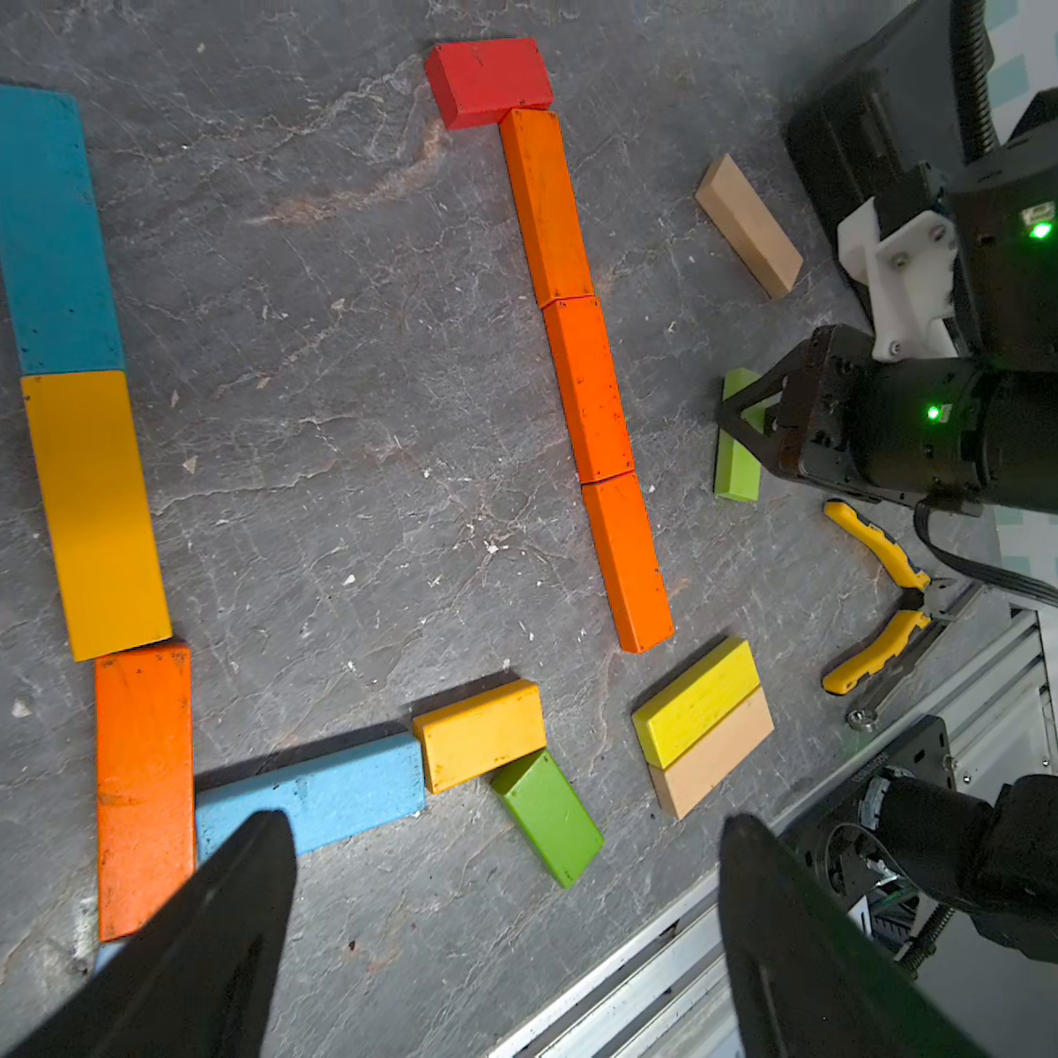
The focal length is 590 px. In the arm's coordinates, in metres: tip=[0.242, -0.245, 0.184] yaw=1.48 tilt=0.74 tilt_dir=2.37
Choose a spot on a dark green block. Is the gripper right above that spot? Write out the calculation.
Dark green block: pixel (532, 784)
Where the gripper would land: (292, 677)
Offset right in the image ≈ 0.107 m
Offset up in the image ≈ -0.052 m
Image right, in the arm's axes = (cos(yaw), sin(yaw)) = (cos(1.48), sin(1.48)) = (0.091, 0.996)
Image up, in the arm's axes = (-sin(yaw), cos(yaw)) = (-0.996, 0.091)
Move = offset right × image right + offset up × image up = 0.107 × (0.091, 0.996) + (-0.052) × (-0.996, 0.091) = (0.062, 0.102) m
New position = tip + move = (0.242, -0.245) + (0.062, 0.102) = (0.304, -0.143) m
Length of the move = √(0.062² + 0.102²) = 0.119 m
Lined up (within 0.02 m)? 0.119 ≥ 0.02, so no
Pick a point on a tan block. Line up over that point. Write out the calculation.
Tan block: pixel (732, 204)
Where the gripper would land: (292, 677)
Offset right in the image ≈ 0.255 m
Offset up in the image ≈ 0.255 m
Image right, in the arm's axes = (cos(yaw), sin(yaw)) = (cos(1.48), sin(1.48)) = (0.091, 0.996)
Image up, in the arm's axes = (-sin(yaw), cos(yaw)) = (-0.996, 0.091)
Move = offset right × image right + offset up × image up = 0.255 × (0.091, 0.996) + 0.255 × (-0.996, 0.091) = (-0.231, 0.277) m
New position = tip + move = (0.242, -0.245) + (-0.231, 0.277) = (0.011, 0.032) m
Length of the move = √((-0.231)² + 0.277²) = 0.361 m
Lined up before the move (within 0.02 m)? 0.361 ≥ 0.02, so no
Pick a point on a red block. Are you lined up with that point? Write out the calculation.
Red block: pixel (485, 75)
Where the gripper would land: (292, 677)
Offset right in the image ≈ 0.078 m
Offset up in the image ≈ 0.264 m
Image right, in the arm's axes = (cos(yaw), sin(yaw)) = (cos(1.48), sin(1.48)) = (0.091, 0.996)
Image up, in the arm's axes = (-sin(yaw), cos(yaw)) = (-0.996, 0.091)
Move = offset right × image right + offset up × image up = 0.078 × (0.091, 0.996) + 0.264 × (-0.996, 0.091) = (-0.256, 0.102) m
New position = tip + move = (0.242, -0.245) + (-0.256, 0.102) = (-0.014, -0.143) m
Length of the move = √((-0.256)² + 0.102²) = 0.276 m
Lined up (within 0.02 m)? 0.276 ≥ 0.02, so no
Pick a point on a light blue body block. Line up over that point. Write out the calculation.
Light blue body block: pixel (26, 122)
Where the gripper would land: (292, 677)
Offset right in the image ≈ -0.093 m
Offset up in the image ≈ 0.180 m
Image right, in the arm's axes = (cos(yaw), sin(yaw)) = (cos(1.48), sin(1.48)) = (0.091, 0.996)
Image up, in the arm's axes = (-sin(yaw), cos(yaw)) = (-0.996, 0.091)
Move = offset right × image right + offset up × image up = -0.093 × (0.091, 0.996) + 0.180 × (-0.996, 0.091) = (-0.188, -0.076) m
New position = tip + move = (0.242, -0.245) + (-0.188, -0.076) = (0.054, -0.321) m
Length of the move = √((-0.188)² + (-0.076)²) = 0.203 m
Lined up before the move (within 0.02 m)? 0.203 ≥ 0.02, so no
